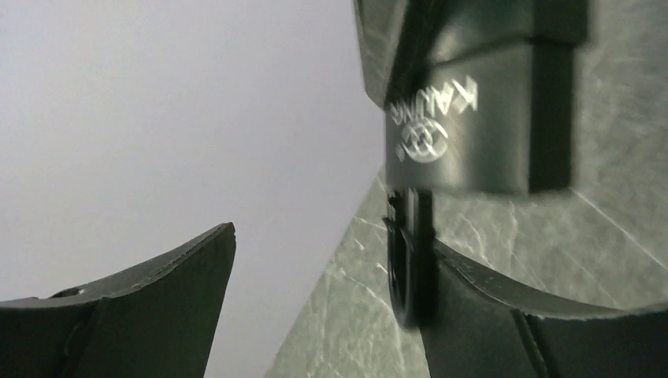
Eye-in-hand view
Q1. Give the distance from the end effector fingertips to the key near [410, 268].
(a) 3 centimetres (b) 5 centimetres (c) 9 centimetres
A1. b

